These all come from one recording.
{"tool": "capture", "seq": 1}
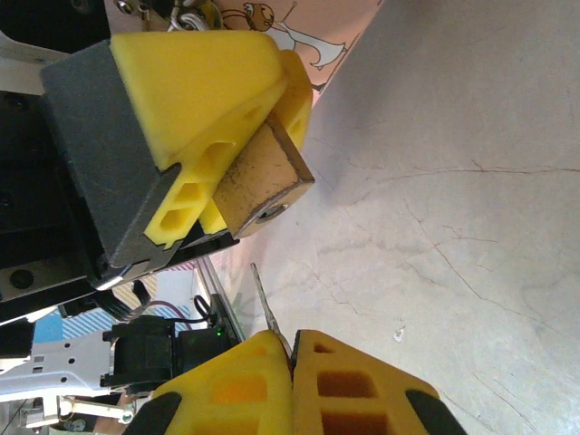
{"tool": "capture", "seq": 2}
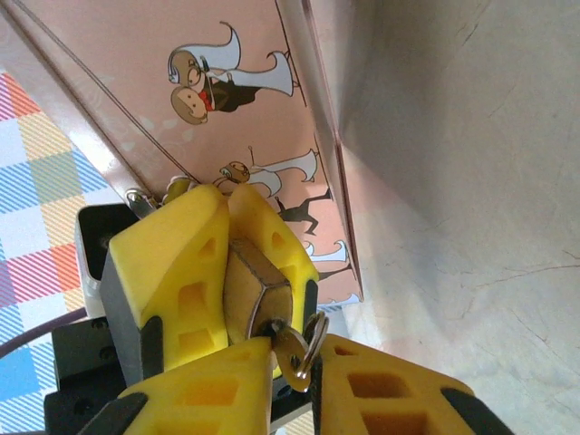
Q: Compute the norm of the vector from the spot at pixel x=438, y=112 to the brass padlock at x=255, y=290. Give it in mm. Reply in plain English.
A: I get 117 mm.
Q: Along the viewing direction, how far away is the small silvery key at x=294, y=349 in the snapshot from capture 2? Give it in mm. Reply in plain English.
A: 82 mm or so.
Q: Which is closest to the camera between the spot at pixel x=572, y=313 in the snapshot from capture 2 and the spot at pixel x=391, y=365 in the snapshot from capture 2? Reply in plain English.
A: The spot at pixel x=391, y=365 in the snapshot from capture 2 is closest.
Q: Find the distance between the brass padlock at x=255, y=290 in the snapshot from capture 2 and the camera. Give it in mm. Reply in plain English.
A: The brass padlock at x=255, y=290 in the snapshot from capture 2 sits about 89 mm away.
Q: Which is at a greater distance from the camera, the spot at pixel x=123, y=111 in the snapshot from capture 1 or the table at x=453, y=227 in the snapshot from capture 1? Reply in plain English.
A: The table at x=453, y=227 in the snapshot from capture 1.
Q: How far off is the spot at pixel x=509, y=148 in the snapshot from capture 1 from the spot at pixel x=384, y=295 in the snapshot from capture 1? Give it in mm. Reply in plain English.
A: Approximately 98 mm.
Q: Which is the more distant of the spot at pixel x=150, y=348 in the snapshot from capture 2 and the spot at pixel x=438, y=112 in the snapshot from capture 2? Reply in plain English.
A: the spot at pixel x=438, y=112 in the snapshot from capture 2
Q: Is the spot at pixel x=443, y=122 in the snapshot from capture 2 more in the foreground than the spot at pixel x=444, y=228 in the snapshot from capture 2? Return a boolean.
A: true
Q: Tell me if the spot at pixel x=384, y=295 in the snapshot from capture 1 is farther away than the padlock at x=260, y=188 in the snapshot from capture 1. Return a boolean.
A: true
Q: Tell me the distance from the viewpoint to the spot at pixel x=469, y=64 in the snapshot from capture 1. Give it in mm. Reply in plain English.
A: Somewhere near 149 mm.
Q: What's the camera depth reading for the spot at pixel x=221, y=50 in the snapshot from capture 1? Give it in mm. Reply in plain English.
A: I'd estimate 83 mm.
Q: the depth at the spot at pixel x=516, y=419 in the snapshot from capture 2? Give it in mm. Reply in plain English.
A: The camera is 155 mm from the spot at pixel x=516, y=419 in the snapshot from capture 2.
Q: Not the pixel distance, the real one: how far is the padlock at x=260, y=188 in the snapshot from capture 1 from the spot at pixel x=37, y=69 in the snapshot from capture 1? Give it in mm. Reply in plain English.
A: My estimate is 102 mm.
